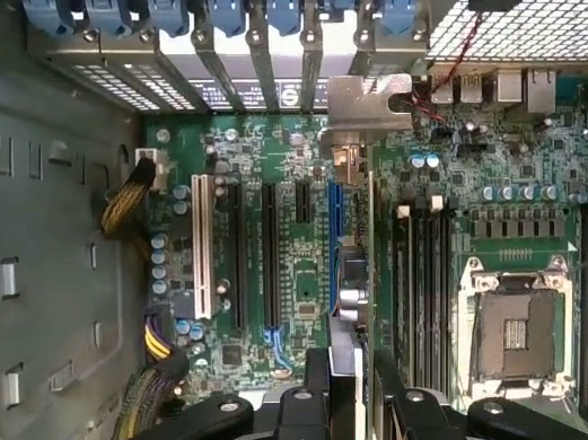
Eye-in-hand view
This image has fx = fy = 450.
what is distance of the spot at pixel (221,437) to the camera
~9.3 cm
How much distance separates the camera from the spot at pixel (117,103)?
~24.2 cm
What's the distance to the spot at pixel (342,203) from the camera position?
~26.9 cm
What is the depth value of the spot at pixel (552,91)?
~24.5 cm
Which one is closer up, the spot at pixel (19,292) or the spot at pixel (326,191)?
the spot at pixel (19,292)
